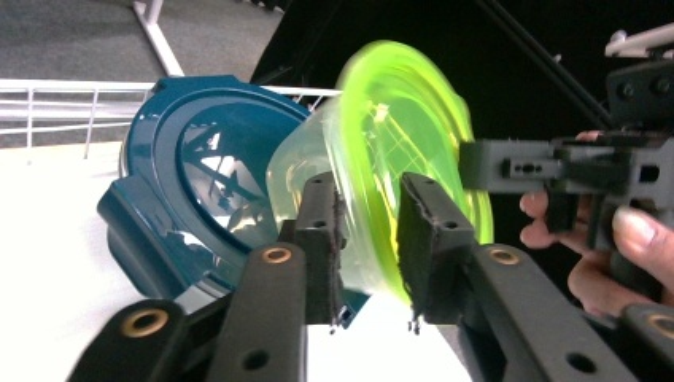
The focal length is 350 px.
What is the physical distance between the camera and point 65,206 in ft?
1.164

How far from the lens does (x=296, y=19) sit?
1.132m

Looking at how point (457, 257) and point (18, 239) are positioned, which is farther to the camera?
point (18, 239)

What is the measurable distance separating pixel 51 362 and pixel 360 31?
1.188 m

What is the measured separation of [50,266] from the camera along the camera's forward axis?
314mm

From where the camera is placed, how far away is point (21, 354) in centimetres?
26.9

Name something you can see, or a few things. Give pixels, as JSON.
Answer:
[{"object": "white rail", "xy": [48, 102]}, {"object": "blue lid", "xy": [183, 159]}]

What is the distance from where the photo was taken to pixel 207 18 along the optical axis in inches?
72.80

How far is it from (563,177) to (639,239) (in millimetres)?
42

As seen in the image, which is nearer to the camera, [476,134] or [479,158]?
[479,158]

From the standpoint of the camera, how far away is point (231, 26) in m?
1.940

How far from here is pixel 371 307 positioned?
0.525 meters

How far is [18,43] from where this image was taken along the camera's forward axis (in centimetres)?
115.7

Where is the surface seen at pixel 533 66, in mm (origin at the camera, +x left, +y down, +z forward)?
(-564, -360, 985)

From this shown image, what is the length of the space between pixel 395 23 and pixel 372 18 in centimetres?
8.0

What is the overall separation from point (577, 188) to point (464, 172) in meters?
0.049

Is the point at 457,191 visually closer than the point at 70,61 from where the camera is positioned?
Yes

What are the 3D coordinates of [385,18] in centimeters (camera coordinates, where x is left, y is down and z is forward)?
(-16.7, -59.8, 118.9)
